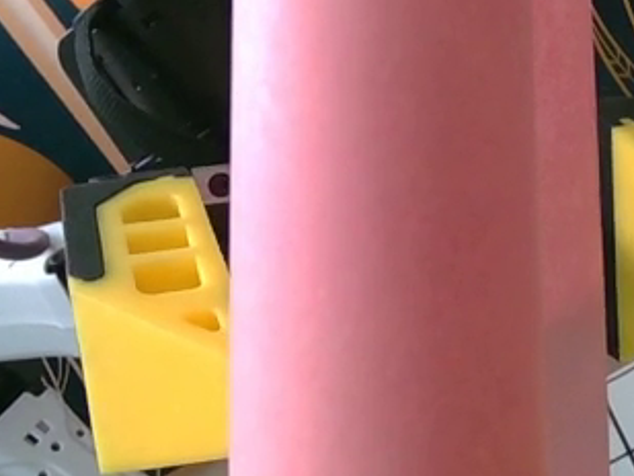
the spot at pixel (214, 380) camera depth: 12.2 centimetres
the spot at pixel (384, 353) distance from lens: 4.9 centimetres
3D distance between the spot at pixel (7, 21) and the spot at pixel (384, 353): 73.5 centimetres
the spot at pixel (567, 421) distance to camera: 14.0 centimetres
